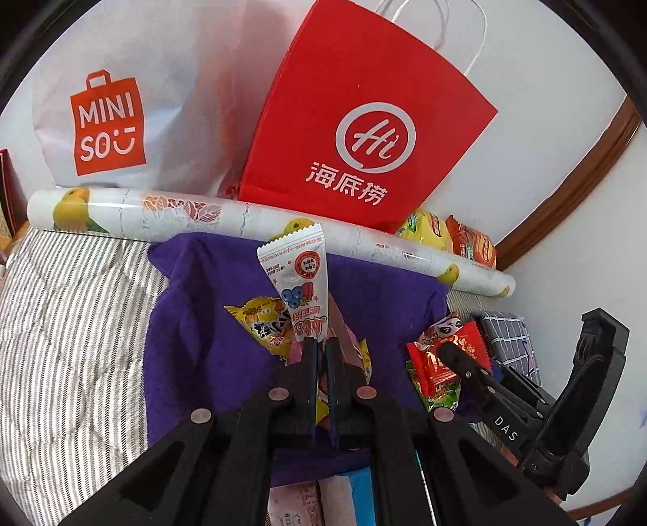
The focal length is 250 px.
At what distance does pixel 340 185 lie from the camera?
0.265 meters

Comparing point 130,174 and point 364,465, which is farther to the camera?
point 130,174

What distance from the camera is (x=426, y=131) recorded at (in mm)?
208

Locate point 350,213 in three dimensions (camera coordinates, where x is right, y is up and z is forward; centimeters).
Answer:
(3.9, 8.4, 30.0)

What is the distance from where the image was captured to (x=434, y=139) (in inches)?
8.48

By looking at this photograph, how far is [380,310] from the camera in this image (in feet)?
0.972

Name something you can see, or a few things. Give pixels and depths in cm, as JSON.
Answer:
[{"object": "purple towel", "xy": [194, 324], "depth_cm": 17.4}, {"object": "red Haidilao bag", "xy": [364, 121], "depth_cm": 20.0}, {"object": "white triangular snack pouch", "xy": [297, 279], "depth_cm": 11.6}, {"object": "yellow snack packet", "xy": [263, 324], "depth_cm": 18.8}]

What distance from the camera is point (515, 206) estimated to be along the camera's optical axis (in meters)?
0.458

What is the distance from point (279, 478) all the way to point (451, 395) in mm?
190

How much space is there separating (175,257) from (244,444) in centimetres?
18.8

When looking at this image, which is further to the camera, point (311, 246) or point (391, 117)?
point (391, 117)

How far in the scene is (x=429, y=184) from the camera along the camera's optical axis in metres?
0.272

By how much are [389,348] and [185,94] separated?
0.320 metres

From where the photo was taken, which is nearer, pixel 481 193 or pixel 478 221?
pixel 481 193

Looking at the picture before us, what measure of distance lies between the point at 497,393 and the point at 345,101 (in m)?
0.263

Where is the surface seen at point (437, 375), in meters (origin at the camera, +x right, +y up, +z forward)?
(0.118, -0.094, 0.215)

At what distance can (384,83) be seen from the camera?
0.165 meters

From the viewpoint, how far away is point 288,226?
0.235 m
